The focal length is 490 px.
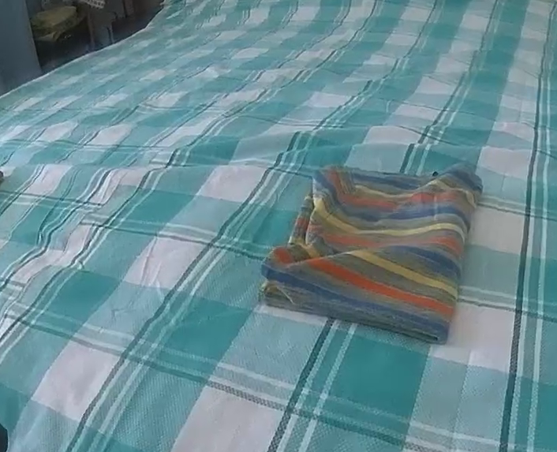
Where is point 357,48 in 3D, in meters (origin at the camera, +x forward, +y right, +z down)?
(1.244, 0.185, -0.486)

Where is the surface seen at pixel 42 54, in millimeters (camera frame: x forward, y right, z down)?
(2084, -1166, -894)

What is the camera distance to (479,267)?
1.594 feet

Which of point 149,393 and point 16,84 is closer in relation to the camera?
point 149,393

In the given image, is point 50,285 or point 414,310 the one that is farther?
point 50,285

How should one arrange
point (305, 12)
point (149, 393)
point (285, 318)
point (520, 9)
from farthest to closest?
1. point (305, 12)
2. point (520, 9)
3. point (285, 318)
4. point (149, 393)

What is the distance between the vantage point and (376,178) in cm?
62.0

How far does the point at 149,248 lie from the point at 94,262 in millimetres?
74

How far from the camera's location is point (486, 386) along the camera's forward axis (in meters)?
0.37

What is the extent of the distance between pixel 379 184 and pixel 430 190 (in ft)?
0.26

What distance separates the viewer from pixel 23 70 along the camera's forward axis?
77.41 inches

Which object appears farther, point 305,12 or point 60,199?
point 305,12

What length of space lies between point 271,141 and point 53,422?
50.2 centimetres

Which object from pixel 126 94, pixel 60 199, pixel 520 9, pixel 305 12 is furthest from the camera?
pixel 305 12

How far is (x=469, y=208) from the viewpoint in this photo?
0.53m

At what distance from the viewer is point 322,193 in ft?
1.89

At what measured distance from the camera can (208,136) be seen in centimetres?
80.2

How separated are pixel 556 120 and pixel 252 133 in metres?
0.57

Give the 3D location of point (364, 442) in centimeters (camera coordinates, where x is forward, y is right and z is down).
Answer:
(33.9, 6.3, 16.3)

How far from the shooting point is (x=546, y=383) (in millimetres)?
359

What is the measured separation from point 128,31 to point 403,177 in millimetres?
2087

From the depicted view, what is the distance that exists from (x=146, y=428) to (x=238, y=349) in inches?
4.41

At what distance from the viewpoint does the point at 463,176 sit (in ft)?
1.86
